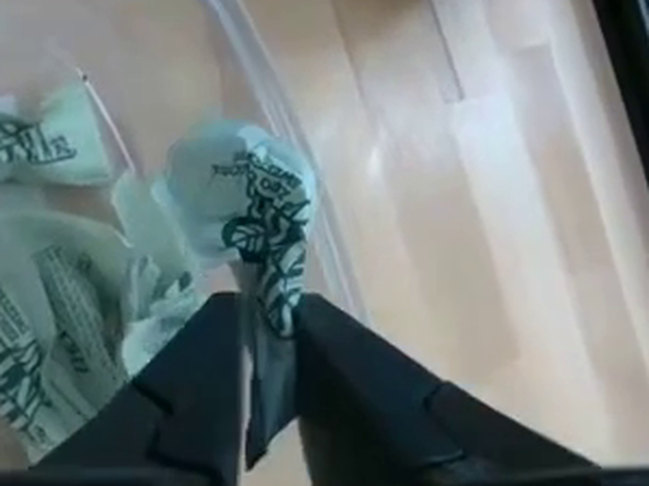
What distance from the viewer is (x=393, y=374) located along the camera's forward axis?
0.080 metres

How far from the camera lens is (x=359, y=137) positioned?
23.3 centimetres

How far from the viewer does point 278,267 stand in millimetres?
110

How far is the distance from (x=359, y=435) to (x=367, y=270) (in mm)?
152

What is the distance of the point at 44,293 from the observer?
0.444ft

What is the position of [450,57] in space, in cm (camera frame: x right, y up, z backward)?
(4.7, 7.0, -27.5)

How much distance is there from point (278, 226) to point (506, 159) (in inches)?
7.77

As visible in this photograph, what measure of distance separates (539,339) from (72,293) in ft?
0.649

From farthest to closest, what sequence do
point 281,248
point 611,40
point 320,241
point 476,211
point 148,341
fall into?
1. point 611,40
2. point 476,211
3. point 320,241
4. point 148,341
5. point 281,248

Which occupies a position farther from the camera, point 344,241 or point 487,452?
point 344,241

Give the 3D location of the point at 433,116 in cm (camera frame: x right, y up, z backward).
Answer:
(3.8, 4.6, -26.2)

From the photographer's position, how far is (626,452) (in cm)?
31.5

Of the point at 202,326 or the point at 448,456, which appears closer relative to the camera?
the point at 448,456

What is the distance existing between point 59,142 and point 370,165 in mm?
112

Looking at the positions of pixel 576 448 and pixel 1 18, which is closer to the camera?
pixel 1 18

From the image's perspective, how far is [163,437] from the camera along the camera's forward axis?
64 millimetres

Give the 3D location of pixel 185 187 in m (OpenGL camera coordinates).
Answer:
(-0.023, 0.009, -0.113)

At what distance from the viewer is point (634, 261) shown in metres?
0.346

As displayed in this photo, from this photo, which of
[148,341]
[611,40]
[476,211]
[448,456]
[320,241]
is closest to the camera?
[448,456]

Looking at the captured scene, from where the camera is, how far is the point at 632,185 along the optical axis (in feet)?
1.173

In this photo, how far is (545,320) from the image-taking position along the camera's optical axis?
0.952ft

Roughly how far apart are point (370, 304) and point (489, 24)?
13.9 cm
